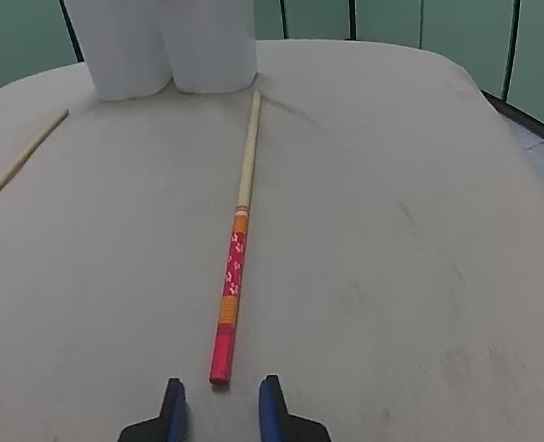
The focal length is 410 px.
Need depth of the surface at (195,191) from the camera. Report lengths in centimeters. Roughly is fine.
Approx. 21 centimeters
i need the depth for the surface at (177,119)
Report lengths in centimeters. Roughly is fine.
Approx. 28 centimeters
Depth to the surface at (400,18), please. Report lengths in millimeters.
Approx. 1705 millimeters
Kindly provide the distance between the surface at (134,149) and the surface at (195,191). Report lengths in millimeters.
Approx. 74 millimeters
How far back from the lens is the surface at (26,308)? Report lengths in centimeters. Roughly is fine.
Approx. 15 centimeters
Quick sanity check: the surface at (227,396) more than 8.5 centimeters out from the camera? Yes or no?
Yes
